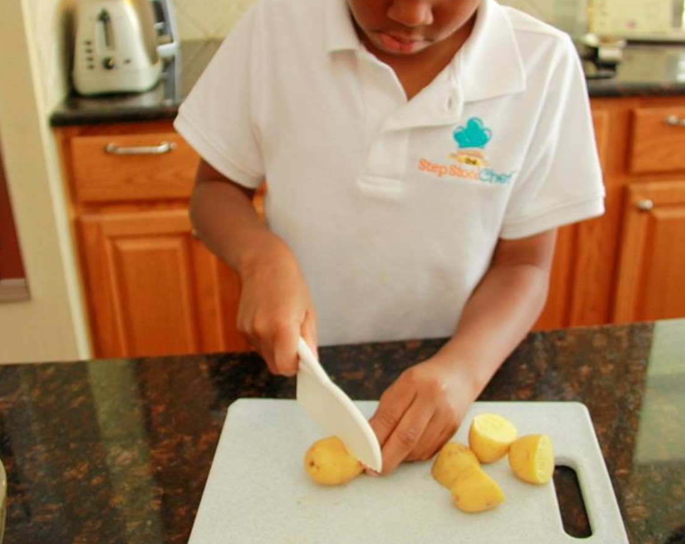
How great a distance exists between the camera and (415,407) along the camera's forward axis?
2.35 feet

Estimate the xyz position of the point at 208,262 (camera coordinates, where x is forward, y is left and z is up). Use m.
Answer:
(1.80, 0.30, 0.02)

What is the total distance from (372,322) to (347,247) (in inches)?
4.8

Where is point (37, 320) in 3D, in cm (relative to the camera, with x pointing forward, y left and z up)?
(180, 68, -11)

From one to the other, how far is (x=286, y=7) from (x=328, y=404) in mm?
524

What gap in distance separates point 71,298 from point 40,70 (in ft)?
1.62

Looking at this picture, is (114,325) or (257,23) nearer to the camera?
(257,23)

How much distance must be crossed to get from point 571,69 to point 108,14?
1.09 meters

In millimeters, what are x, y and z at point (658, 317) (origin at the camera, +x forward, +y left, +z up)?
(1968, -748, -107)

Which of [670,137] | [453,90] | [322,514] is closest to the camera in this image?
[322,514]

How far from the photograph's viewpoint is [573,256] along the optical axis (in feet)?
6.16

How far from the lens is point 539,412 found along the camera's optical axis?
77 centimetres

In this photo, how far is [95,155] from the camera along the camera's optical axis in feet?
5.43

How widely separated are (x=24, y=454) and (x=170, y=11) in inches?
59.7

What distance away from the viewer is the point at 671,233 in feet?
6.11

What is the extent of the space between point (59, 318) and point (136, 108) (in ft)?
1.69

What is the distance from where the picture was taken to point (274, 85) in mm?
985

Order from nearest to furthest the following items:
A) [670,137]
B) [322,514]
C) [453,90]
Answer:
[322,514] → [453,90] → [670,137]

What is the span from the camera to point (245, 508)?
665mm

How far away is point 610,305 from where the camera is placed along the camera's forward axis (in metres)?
1.96

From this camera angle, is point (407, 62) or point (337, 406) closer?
point (337, 406)

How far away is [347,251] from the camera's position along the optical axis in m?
1.03

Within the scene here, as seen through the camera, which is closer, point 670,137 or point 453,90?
point 453,90
